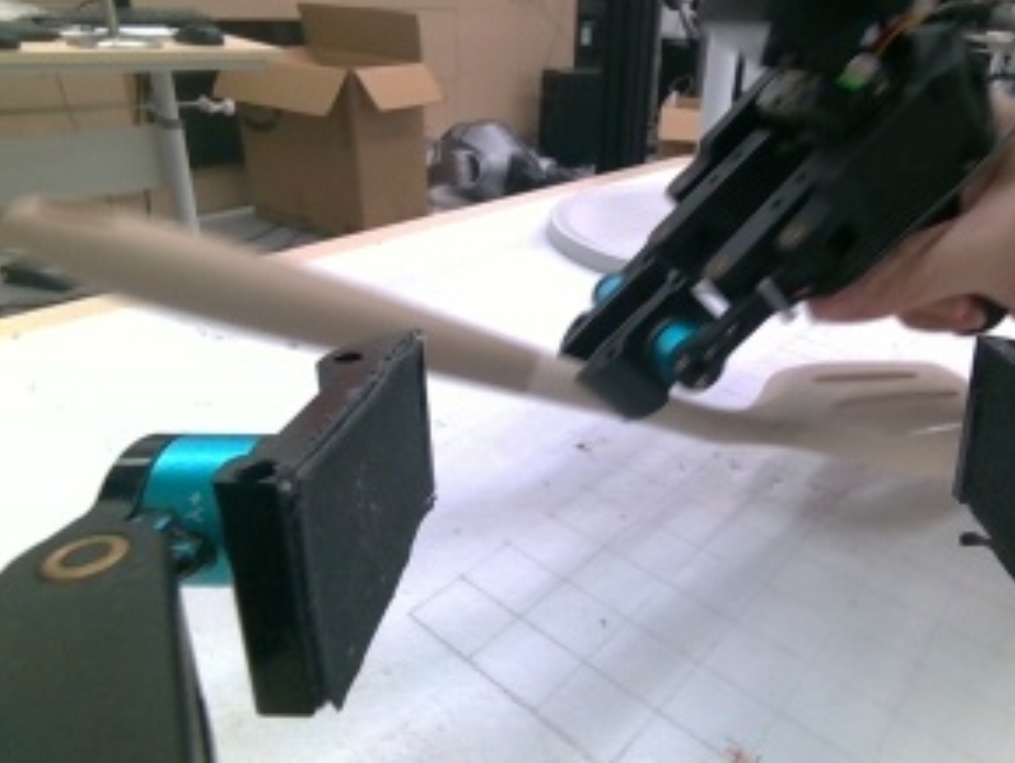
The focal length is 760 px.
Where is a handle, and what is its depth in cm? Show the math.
Pixel: (236, 281)
Edges: (295, 337), (314, 273)
Size in the image = √((314 - 295)² + (337 - 273)²) = 67 px
Physical size ≈ 1.5 cm
Distance = focal length × physical size / size in the image = 760 × 1.5 / 67 = 17.0 cm
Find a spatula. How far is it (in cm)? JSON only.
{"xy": [288, 306], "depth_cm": 17.3}
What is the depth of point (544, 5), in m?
3.393
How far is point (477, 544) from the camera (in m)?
0.242
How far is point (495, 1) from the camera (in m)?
3.160
